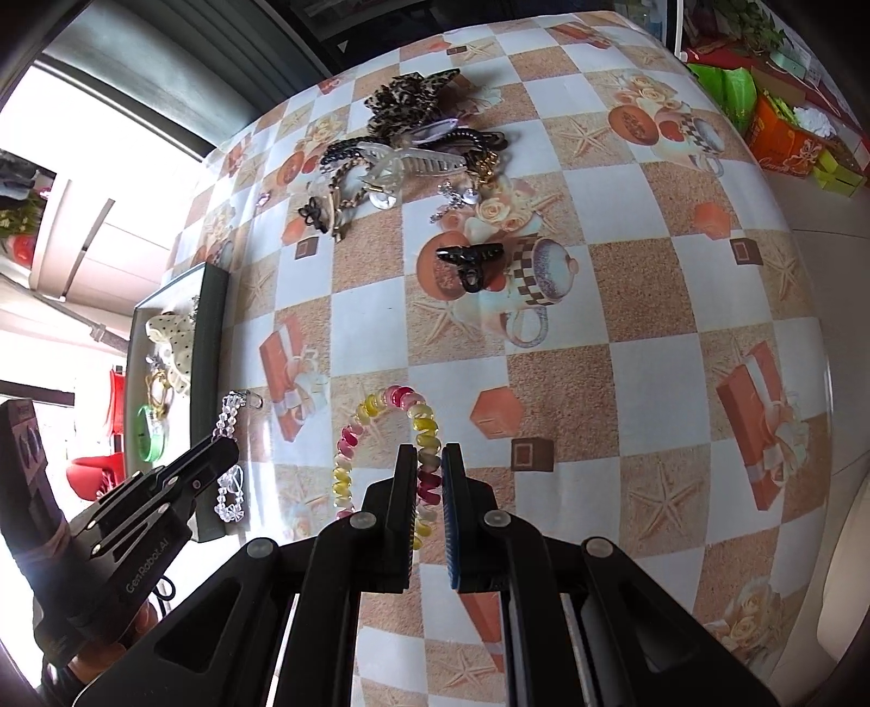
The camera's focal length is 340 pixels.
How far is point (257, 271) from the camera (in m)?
0.298
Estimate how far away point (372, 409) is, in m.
0.149
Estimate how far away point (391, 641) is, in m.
0.194
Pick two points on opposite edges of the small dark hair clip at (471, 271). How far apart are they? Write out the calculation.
Physical span ≈ 3.1 cm
Endpoints: (469, 245), (473, 293)
Span in pixels = √((473 - 469)² + (293 - 245)²) = 48 px
